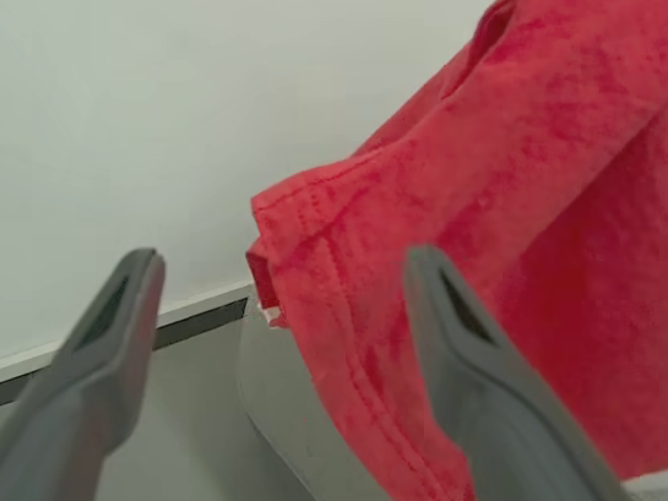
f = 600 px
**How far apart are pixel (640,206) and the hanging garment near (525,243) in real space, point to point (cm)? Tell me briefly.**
Looks like 3.5 cm.

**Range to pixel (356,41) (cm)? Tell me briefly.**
Roughly 80.1 cm from the viewpoint.

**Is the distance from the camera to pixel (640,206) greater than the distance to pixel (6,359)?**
Nope.

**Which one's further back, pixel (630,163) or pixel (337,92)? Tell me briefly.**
Pixel (337,92) is more distant.

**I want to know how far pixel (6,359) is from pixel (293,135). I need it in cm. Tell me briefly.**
Somewhere around 46.7 cm.

